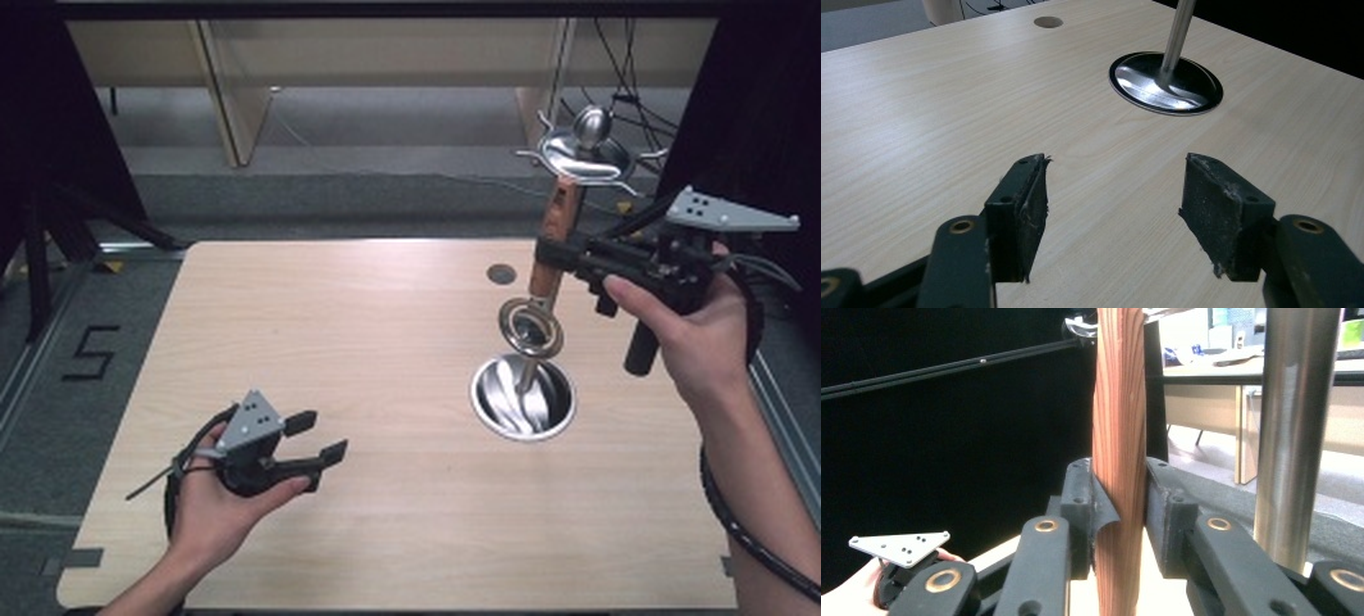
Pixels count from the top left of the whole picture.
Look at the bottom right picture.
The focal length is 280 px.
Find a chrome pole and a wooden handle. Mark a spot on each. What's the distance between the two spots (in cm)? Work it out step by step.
Chrome pole: at (1294, 436), depth: about 8.5 cm
Wooden handle: at (1119, 436), depth: about 8.5 cm
Difference across the image: about 5.4 cm
Depth difference = 8.5 - 8.5 = 0.0 cm
Distance = sqrt(difference across the image^2 + depth difference^2) = sqrt(5.4^2 + 0.0^2) = 5.4 cm
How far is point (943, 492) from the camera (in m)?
1.127
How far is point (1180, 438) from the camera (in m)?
2.332
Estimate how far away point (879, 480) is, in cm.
101.2
